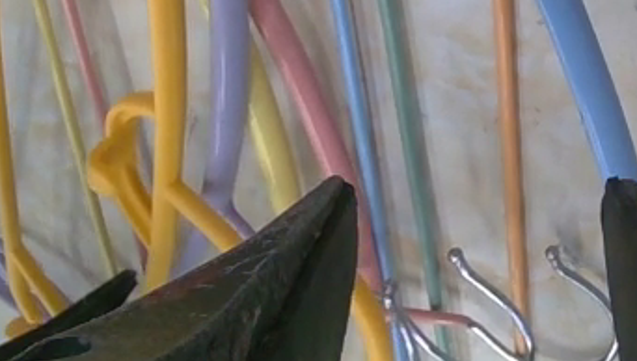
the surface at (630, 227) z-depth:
11.7 centimetres
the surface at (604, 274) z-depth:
24.2 centimetres
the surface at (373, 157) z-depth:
26.6 centimetres
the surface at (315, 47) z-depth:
25.9 centimetres
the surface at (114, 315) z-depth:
9.4 centimetres
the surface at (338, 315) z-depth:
13.6 centimetres
